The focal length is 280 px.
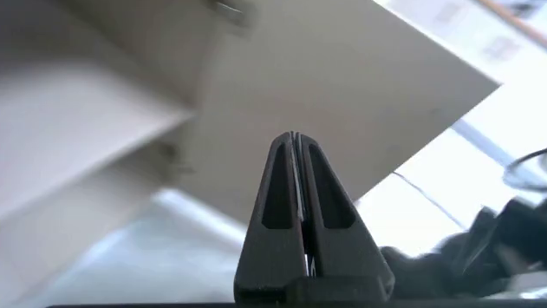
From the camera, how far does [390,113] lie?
51.7 centimetres

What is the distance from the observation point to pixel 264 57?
0.523m

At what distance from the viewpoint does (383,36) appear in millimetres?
443

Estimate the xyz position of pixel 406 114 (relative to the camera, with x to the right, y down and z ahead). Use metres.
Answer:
(0.241, -0.071, 0.511)

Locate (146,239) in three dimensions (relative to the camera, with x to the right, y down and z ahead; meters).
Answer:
(-0.326, 0.222, 0.725)

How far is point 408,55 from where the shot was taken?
449mm

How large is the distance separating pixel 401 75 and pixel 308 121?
19.2cm

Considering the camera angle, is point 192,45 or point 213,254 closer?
point 192,45

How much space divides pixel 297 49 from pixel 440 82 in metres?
0.244

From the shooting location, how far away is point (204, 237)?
2.668ft

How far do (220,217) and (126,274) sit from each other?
29.3cm

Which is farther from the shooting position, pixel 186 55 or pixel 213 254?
pixel 213 254

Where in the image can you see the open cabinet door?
(345,75)

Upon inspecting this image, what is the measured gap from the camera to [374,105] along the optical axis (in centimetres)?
51.7

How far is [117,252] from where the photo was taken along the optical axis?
67.3cm

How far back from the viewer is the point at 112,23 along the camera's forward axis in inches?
22.99

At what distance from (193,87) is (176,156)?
0.249 meters
